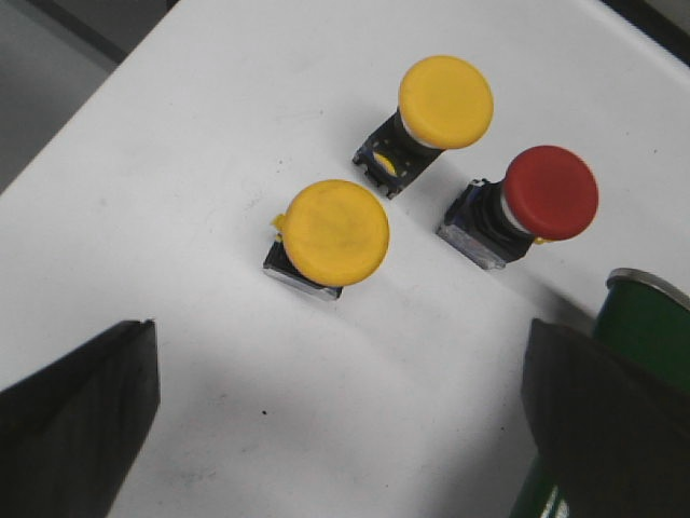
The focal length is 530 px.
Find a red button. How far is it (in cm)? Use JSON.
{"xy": [550, 186], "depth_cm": 20.4}
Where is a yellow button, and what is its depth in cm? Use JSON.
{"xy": [444, 97], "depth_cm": 20.3}
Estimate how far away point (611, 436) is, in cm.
7.8
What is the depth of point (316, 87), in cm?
27.3
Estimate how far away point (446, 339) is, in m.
0.262
